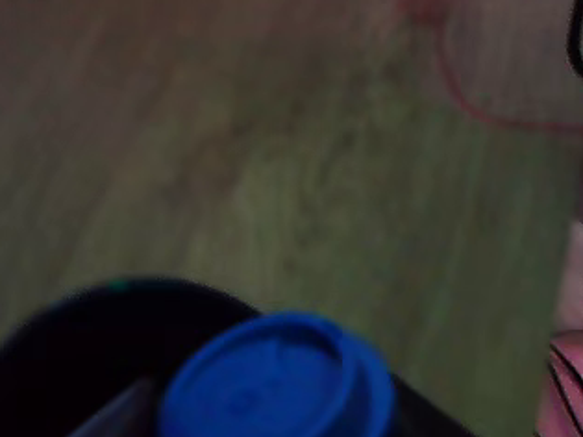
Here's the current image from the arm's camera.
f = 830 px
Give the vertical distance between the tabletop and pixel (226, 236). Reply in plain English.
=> It's 0.000 m up.
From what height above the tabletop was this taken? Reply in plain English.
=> The camera is at 0.267 m.
